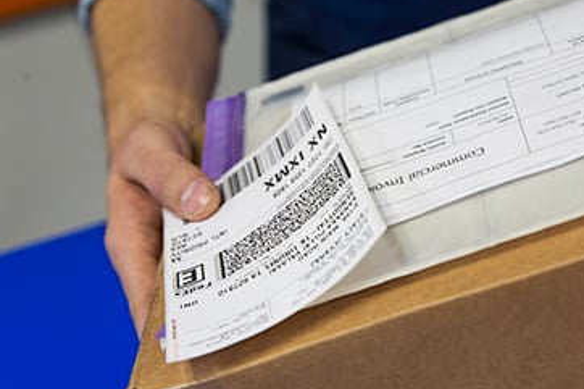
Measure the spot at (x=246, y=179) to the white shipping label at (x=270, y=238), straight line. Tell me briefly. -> Straight line: 63 millimetres.
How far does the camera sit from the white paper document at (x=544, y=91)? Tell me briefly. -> Looks like 856 millimetres.
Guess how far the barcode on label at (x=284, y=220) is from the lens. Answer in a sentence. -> It's 836 millimetres away.
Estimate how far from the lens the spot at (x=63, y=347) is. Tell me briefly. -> Depth: 1112 millimetres.
